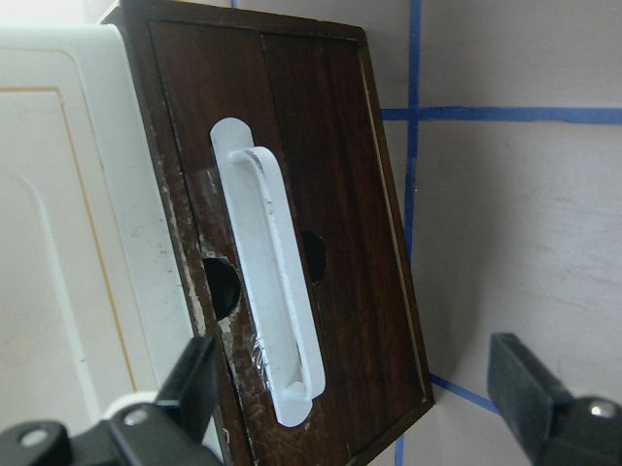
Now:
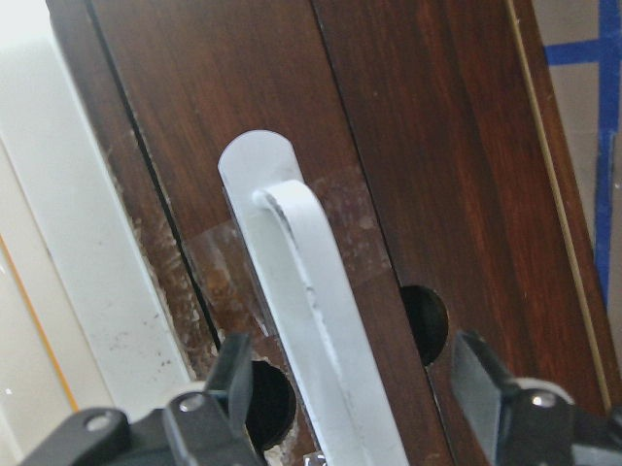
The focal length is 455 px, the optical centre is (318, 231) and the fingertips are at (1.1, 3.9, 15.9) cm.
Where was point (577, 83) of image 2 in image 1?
[397, 131]
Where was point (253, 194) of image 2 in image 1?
[229, 153]
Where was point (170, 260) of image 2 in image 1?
[178, 183]
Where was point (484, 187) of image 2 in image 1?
[348, 182]
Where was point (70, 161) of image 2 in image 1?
[123, 112]
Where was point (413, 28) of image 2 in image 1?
[315, 81]
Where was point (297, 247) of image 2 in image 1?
[265, 178]
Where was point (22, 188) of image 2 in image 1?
[92, 122]
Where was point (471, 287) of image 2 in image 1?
[340, 239]
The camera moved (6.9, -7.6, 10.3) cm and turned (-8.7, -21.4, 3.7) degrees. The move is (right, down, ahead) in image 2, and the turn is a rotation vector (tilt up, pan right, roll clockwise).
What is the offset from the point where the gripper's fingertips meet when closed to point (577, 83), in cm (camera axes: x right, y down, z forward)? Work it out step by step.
Same point in image 1: (397, 131)
Lens distortion: small
Without the rotation = (397, 131) rotated by (8.7, 21.4, -3.7) degrees = (593, 20)
Disparity in y = 20 - 83 = -63 px
Pixels from centre = 20 - 231 = -211 px
Depth = (focal length · move down - pixels from centre · move ahead) / disparity = (455 · (-7.6) - (-211) · 10.3) / (-63) = (-3458 - (-2173.3)) / (-63) = -1284.7 / (-63) = 20.4 cm
Right of the camera = (x - centre x) · depth / focal length = (577 - 318) · 20.4 / 455 = 11.6 cm
Down from the camera = (y - centre y) · depth / focal length = (83 - 231) · 20.4 / 455 = -6.6 cm
From the fingertips = (right, down, depth) - fingertips = (11.6, -6.6, 20.4) - (1.1, 3.9, 15.9) = (10.5, -10.5, 4.5) cm
Is that point where the fingertips would close? no
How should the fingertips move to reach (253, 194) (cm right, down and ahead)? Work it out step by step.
Same point in image 1: (229, 153)
Lens distortion: small
Without the rotation = (229, 153) rotated by (8.7, 21.4, -3.7) degrees = (394, 80)
Disparity in x = 394 - 253 = 141 px
Pixels from centre = 394 - 318 = 76 px
Depth = (focal length · move right - pixels from centre · move ahead) / disparity = (455 · 6.9 - 76 · 10.3) / 141 = (3139.5 - 782.8) / 141 = 2356.7 / 141 = 16.7 cm
Right of the camera = (x - centre x) · depth / focal length = (253 - 318) · 16.7 / 455 = -2.4 cm
Down from the camera = (y - centre y) · depth / focal length = (194 - 231) · 16.7 / 455 = -1.4 cm
From the fingertips = (right, down, depth) - fingertips = (-2.4, -1.4, 16.7) - (1.1, 3.9, 15.9) = (-3.5, -5.3, 0.8) cm
Is that point where the fingertips would close? no
